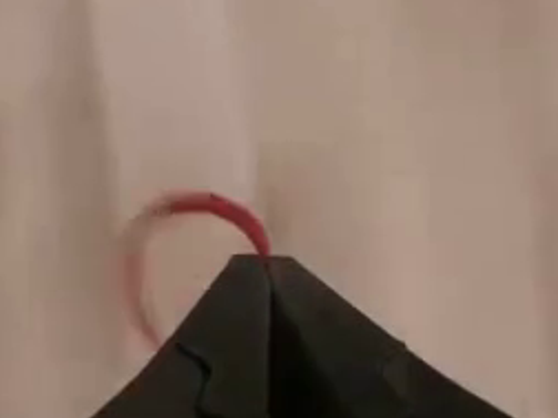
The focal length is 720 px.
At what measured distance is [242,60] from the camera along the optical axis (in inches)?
8.42

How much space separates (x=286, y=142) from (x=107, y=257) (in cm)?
6.3

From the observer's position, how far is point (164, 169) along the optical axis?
21.1 cm

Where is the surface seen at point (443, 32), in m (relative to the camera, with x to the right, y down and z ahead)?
(0.050, -0.054, 0.222)

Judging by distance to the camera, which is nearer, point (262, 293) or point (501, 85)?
point (262, 293)

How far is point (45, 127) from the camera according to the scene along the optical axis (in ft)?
0.68

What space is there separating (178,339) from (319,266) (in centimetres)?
14.4

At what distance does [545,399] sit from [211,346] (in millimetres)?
181

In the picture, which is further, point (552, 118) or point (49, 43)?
point (552, 118)

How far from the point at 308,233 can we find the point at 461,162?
0.05 metres

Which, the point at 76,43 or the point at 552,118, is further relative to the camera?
the point at 552,118

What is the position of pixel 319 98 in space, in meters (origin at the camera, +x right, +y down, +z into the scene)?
(0.012, -0.034, 0.217)

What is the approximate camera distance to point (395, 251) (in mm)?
222

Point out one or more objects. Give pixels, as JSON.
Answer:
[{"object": "thin red rubber band", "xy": [178, 233]}]

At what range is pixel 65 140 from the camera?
0.679ft

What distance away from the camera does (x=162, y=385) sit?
66mm

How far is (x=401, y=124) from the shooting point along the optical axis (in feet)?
0.72

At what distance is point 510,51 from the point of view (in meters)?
0.23
